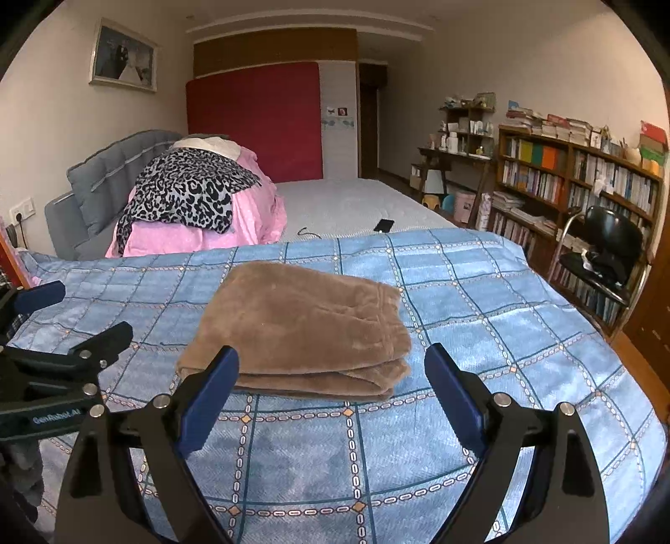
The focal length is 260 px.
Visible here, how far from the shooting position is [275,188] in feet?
7.116

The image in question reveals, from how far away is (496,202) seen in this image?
80.56 inches

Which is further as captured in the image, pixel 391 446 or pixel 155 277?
pixel 155 277

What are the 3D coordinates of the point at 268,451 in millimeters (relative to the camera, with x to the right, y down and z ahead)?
(-74, 205, 243)

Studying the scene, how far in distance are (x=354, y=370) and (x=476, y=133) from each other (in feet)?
9.887

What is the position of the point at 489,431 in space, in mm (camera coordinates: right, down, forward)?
(53, 52, 62)

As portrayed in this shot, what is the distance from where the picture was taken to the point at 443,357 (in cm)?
10.2

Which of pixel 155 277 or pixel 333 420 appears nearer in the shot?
pixel 333 420

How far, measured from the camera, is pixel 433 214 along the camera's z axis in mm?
1575

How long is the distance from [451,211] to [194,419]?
333.6 centimetres

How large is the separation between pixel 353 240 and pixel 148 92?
2706 mm

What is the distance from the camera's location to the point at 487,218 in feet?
7.345

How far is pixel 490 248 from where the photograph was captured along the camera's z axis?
61.1 cm

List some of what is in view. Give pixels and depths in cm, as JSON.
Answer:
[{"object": "folded brown pants", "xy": [302, 331], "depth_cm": 31.8}]

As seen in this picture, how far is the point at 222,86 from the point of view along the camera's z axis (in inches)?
100.80

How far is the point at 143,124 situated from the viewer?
1.636 metres

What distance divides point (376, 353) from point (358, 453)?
12.2 cm
